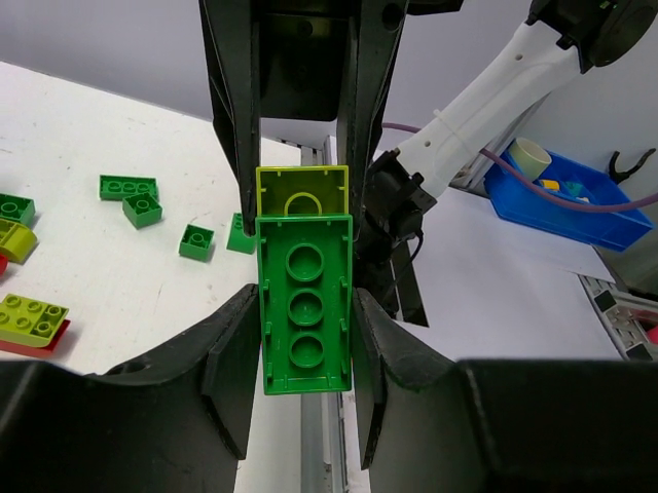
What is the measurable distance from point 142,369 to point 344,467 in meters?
0.354

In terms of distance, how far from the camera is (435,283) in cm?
59.7

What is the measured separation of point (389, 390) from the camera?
6.7 cm

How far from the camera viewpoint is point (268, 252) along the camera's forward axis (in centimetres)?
13.7

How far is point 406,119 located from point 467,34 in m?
0.167

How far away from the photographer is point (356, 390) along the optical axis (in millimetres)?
125

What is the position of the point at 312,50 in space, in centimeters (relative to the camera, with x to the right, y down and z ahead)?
(-0.4, -8.7, 17.5)

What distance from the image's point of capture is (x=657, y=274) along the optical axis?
4.073 ft

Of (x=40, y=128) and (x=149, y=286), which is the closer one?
(x=149, y=286)

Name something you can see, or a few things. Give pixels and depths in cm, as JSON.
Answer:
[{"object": "lime brick", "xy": [300, 189], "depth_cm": 14.0}, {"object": "green brick", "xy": [305, 309], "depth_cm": 14.0}]

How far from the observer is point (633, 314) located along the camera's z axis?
70.1cm

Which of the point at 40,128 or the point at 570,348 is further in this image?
the point at 570,348

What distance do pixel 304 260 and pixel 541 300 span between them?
652 millimetres

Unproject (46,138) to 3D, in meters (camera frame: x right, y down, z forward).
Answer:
(-0.350, -0.143, 0.508)

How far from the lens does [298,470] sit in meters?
0.356

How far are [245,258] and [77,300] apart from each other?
0.602ft

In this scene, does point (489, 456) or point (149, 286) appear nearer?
point (489, 456)

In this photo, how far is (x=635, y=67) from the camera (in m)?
0.763
